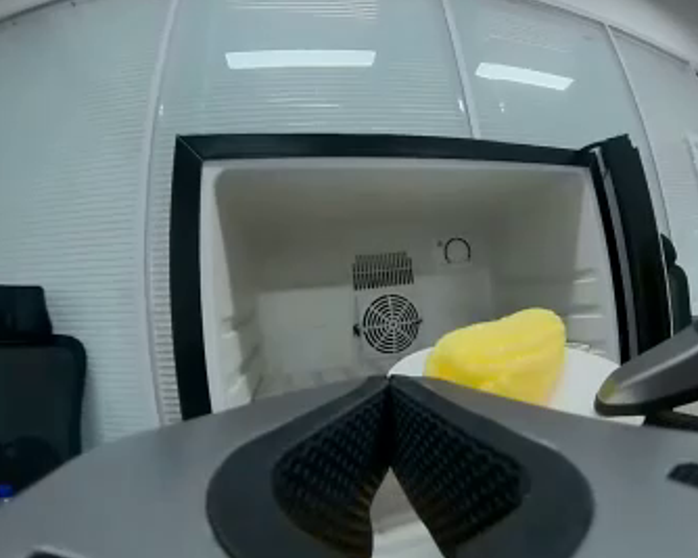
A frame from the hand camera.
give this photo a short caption gripper in front of an open mini fridge
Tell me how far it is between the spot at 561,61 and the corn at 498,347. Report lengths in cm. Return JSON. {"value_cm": 160.3}
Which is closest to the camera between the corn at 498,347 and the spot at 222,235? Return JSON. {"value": "corn at 498,347"}
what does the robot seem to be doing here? moving food at a mini fridge
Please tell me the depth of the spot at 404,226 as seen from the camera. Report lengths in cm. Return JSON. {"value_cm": 43.3}
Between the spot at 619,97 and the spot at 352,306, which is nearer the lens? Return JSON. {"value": "spot at 352,306"}
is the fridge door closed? no, it's open.
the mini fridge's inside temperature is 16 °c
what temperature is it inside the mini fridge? it's 16 °c inside the mini fridge.
